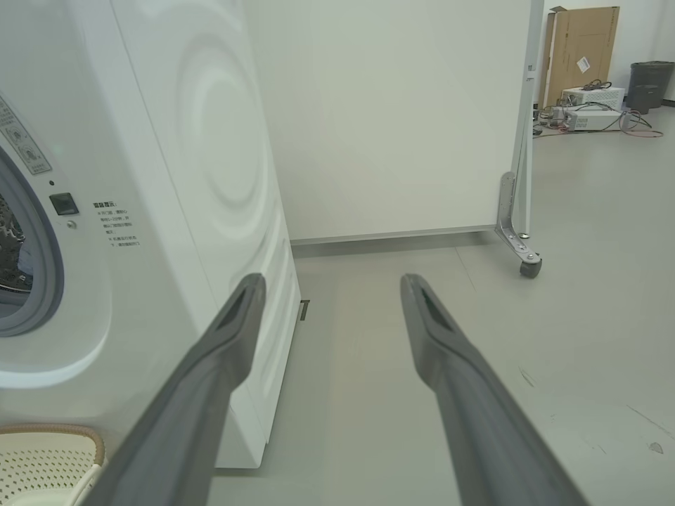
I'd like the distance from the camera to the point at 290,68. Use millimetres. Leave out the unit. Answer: 882
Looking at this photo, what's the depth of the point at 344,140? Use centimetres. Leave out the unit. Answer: 96.5
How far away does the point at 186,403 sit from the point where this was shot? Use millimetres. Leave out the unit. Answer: 64
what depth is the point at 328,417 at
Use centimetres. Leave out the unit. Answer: 62.5
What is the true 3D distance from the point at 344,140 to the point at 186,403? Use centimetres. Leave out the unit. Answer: 96.3
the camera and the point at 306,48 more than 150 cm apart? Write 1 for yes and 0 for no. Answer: 0
